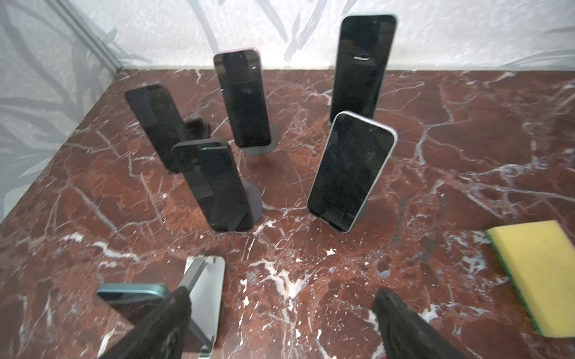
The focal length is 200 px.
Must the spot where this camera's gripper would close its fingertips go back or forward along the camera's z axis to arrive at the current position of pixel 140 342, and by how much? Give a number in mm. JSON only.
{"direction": "back", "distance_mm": 30}

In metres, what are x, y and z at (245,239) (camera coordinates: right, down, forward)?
(-0.057, 0.092, 0.339)

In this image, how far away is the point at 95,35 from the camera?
23.97 inches

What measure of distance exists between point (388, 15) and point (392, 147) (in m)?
0.17

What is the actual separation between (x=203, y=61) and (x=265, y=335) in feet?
2.15

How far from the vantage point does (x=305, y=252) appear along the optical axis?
1.031ft

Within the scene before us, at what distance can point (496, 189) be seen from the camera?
308 mm

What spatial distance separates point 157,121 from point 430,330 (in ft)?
1.34

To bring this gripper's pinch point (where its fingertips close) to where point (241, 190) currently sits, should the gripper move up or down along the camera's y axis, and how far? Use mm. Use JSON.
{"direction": "up", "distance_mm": 39}

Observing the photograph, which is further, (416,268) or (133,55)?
(133,55)

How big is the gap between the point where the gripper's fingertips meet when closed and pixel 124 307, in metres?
0.20

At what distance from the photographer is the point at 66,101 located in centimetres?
58.9

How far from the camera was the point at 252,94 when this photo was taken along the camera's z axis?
324 mm

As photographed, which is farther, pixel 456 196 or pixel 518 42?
pixel 518 42

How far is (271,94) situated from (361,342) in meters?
0.46

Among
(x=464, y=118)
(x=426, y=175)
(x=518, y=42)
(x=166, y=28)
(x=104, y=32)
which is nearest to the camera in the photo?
(x=426, y=175)

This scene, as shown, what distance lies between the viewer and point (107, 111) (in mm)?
563

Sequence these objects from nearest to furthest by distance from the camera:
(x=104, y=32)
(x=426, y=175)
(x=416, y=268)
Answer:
(x=416, y=268) → (x=426, y=175) → (x=104, y=32)

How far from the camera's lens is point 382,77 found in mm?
294

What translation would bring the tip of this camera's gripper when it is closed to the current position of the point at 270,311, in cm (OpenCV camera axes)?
(-1.2, 12.2, 19.2)

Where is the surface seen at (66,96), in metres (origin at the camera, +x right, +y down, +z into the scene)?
(-0.621, -0.232, 0.588)

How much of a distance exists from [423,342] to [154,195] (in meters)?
0.46

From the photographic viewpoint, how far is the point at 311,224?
33.2cm

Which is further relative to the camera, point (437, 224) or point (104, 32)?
point (104, 32)

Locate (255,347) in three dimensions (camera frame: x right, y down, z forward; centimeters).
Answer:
(-3.3, 20.9, 27.1)

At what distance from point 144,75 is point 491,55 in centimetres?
87.4

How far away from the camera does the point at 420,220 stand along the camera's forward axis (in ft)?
1.01
